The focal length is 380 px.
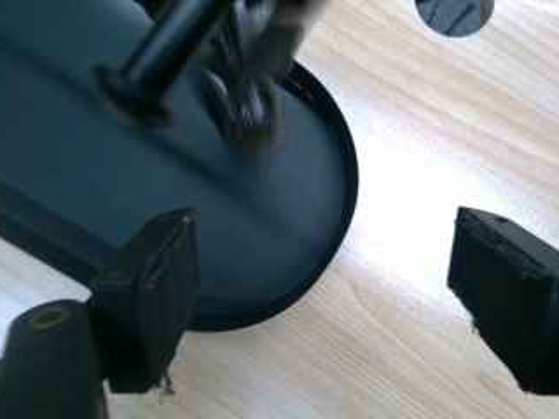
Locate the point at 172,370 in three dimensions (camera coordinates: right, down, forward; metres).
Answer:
(-0.061, 0.092, 0.218)

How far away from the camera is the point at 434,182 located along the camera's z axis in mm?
223

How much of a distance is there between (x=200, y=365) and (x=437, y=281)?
14.6 centimetres

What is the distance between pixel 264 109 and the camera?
22.1 centimetres

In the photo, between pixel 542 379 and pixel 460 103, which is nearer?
pixel 542 379

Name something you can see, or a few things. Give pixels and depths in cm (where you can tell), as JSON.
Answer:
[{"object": "black oval tray", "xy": [332, 254], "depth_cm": 21.8}, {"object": "black rod", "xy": [159, 53]}]

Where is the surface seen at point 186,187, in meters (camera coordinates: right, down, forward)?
(-0.054, -0.013, 0.221)

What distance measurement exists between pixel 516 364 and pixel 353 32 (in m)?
0.20

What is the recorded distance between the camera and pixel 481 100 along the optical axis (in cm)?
22.4

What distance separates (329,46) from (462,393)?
0.722 feet

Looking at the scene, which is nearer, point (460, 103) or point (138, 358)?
point (138, 358)

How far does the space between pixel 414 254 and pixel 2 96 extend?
25.7 centimetres

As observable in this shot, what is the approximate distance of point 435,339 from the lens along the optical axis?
220 millimetres

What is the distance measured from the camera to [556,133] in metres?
0.22

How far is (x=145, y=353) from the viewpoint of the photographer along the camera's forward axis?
0.07m

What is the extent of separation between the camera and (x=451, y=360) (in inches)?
8.63

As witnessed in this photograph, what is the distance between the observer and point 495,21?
0.23m
